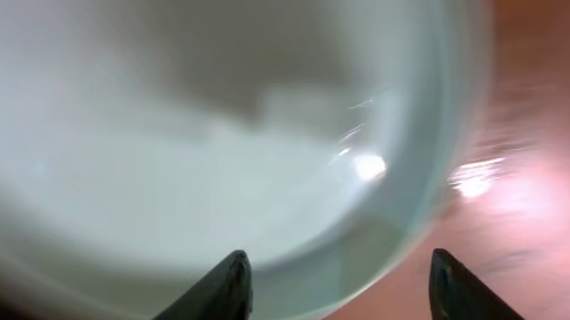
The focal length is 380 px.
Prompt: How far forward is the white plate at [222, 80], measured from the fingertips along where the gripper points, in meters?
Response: 0.052m

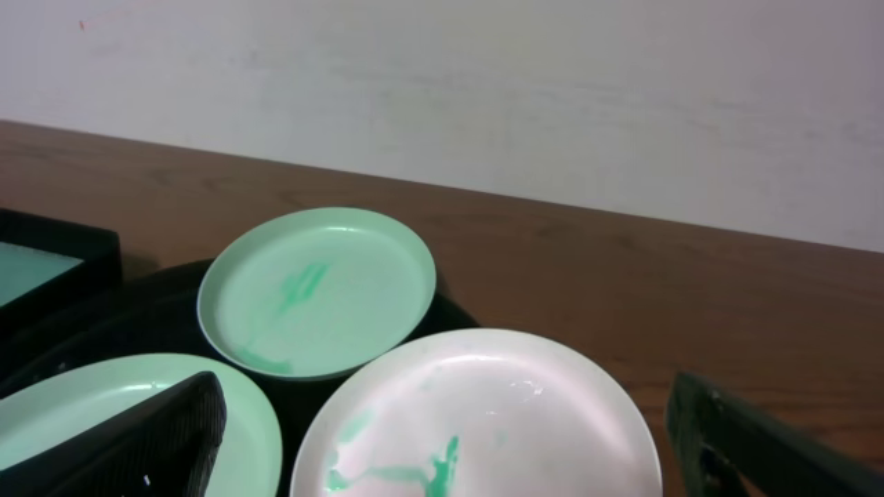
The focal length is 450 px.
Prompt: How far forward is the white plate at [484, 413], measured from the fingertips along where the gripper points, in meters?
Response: 0.138m

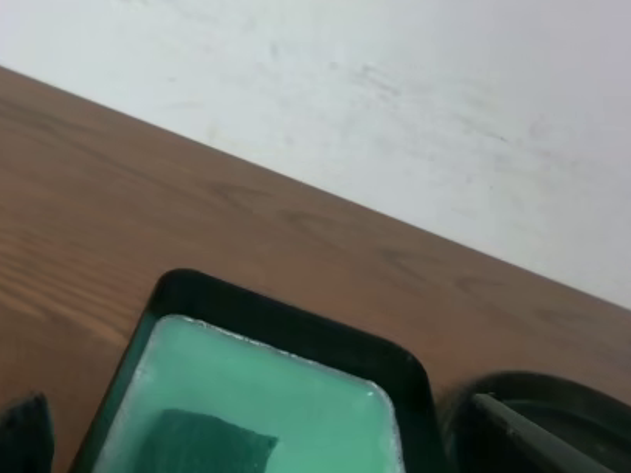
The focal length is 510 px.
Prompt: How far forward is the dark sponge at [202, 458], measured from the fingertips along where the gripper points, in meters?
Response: 0.095m

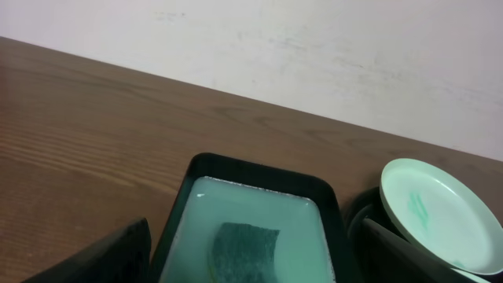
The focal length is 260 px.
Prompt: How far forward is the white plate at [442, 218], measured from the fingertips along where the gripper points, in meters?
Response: 0.218m

